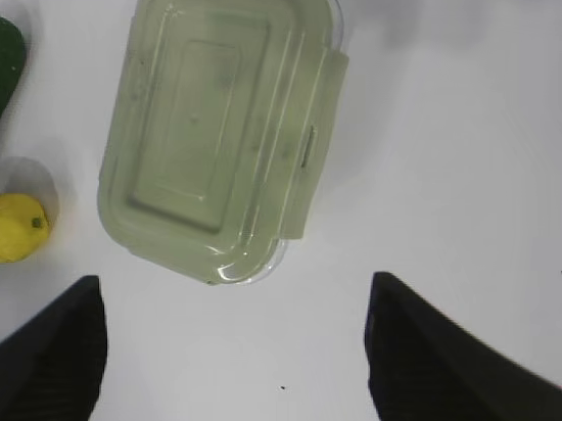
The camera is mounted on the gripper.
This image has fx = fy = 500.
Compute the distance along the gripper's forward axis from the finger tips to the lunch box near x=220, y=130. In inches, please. It's 4.5 inches.
